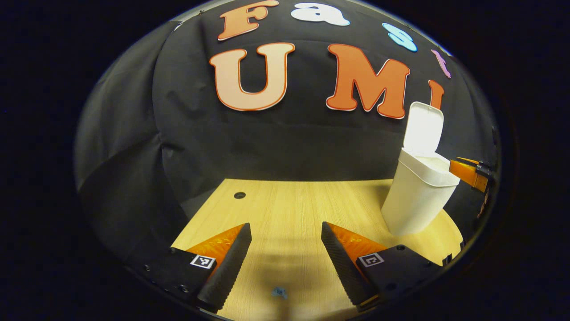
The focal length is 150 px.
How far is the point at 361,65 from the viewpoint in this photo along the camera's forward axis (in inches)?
12.49

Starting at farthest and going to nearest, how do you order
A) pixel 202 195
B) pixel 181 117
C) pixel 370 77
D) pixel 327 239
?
1. pixel 202 195
2. pixel 181 117
3. pixel 370 77
4. pixel 327 239

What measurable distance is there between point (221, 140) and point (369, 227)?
0.67m

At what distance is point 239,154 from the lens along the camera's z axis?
22.78 inches

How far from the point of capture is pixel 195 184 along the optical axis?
0.63m

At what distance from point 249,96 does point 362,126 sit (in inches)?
17.01

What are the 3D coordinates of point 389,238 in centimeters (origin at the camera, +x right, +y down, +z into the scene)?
(32.6, 26.4, 29.2)

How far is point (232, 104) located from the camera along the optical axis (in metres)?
0.47

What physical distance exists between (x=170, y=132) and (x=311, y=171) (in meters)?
0.67

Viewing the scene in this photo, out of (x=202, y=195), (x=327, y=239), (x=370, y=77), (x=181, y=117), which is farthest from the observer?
(x=202, y=195)

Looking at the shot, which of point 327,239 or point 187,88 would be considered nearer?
point 327,239

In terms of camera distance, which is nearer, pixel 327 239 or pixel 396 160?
pixel 327 239

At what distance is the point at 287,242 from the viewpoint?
342mm

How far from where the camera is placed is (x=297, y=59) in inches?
13.90

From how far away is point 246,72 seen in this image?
39.6 centimetres

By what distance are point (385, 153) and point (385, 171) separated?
0.12m

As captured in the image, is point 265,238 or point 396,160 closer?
point 265,238

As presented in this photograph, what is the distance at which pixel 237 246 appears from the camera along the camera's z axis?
0.321ft

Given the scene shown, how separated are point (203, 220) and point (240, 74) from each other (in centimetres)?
59.6

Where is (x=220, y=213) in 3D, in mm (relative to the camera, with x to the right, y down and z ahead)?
(-227, 200, 439)

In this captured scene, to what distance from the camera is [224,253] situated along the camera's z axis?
8.3 centimetres

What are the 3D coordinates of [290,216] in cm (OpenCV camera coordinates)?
(1.7, 20.1, 44.2)

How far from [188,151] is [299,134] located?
0.52m
